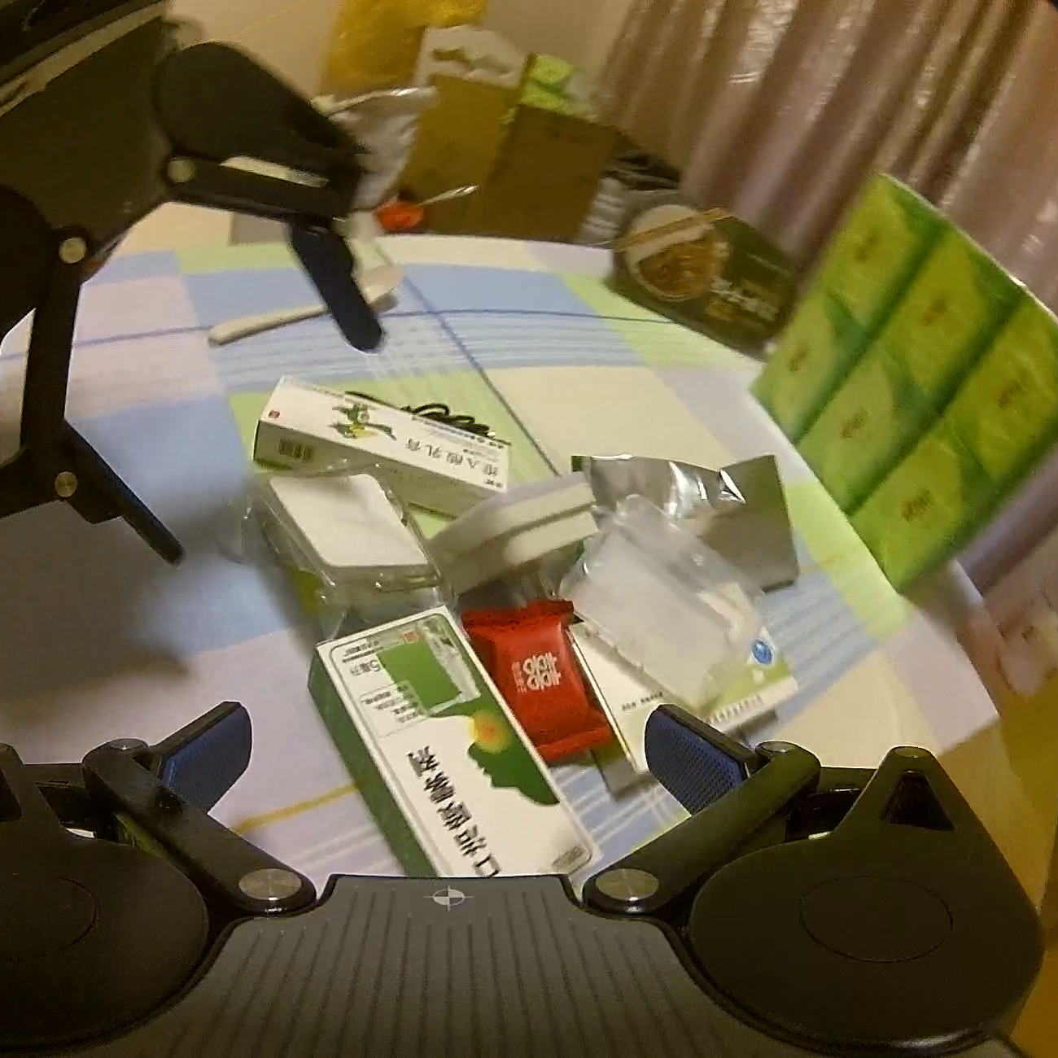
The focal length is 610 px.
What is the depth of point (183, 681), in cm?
19.2
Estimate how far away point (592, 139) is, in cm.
108.9
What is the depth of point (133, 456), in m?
0.244
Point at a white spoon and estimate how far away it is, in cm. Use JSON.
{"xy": [238, 328], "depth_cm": 31.9}
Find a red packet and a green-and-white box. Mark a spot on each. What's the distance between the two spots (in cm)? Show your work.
Red packet: pixel (523, 648), depth ≈ 21.0 cm
Green-and-white box: pixel (456, 784), depth ≈ 16.8 cm
Offset across the image ≈ 4.2 cm
Depth offset = 21.0 - 16.8 = 4.2 cm
Distance = √(offset across the image² + depth offset²) = √(4.2² + 4.2²) = 5.9 cm
